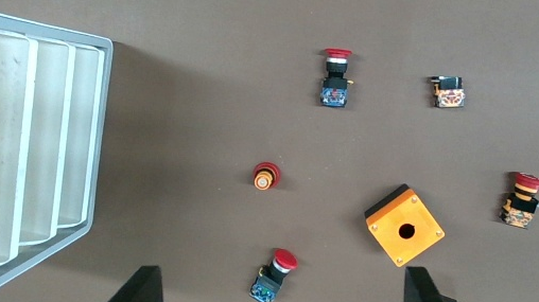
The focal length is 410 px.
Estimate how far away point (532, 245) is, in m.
0.61
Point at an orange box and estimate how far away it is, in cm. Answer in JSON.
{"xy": [403, 226], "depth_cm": 55.4}
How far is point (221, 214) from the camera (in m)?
0.61
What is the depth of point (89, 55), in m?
0.54
